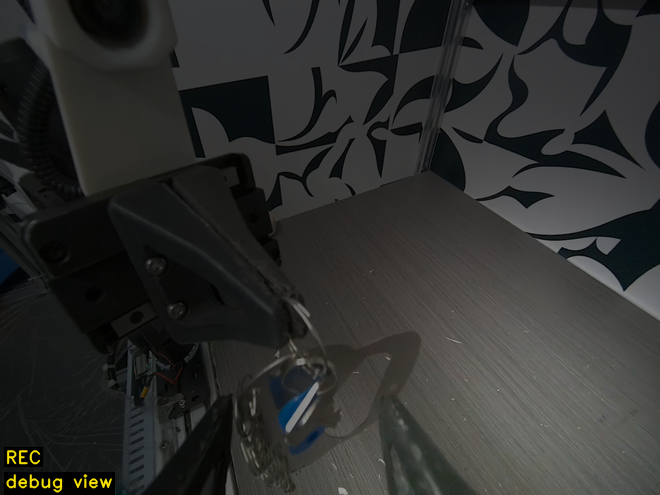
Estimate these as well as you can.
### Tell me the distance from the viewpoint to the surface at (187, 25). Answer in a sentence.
The camera is separated from the surface at (187, 25) by 18.1 inches.

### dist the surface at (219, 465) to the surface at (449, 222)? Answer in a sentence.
Measured in 3D, the distance from the surface at (219, 465) to the surface at (449, 222) is 27.9 inches.

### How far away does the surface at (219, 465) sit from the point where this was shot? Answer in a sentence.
Looking through the camera, the surface at (219, 465) is about 3.3 inches away.

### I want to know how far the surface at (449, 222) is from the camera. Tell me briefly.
The depth of the surface at (449, 222) is 27.7 inches.

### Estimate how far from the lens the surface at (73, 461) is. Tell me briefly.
The surface at (73, 461) is at a depth of 13.0 inches.

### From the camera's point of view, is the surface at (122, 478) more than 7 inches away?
Yep.

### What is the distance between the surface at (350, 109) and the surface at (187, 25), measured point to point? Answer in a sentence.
As the crow flies, the surface at (350, 109) to the surface at (187, 25) is 15.2 inches.

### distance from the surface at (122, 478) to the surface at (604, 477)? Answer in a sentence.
The actual distance between the surface at (122, 478) and the surface at (604, 477) is close to 23.1 inches.

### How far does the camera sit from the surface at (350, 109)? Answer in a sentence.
The camera is separated from the surface at (350, 109) by 27.8 inches.

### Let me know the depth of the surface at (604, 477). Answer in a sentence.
Looking through the camera, the surface at (604, 477) is about 14.0 inches away.

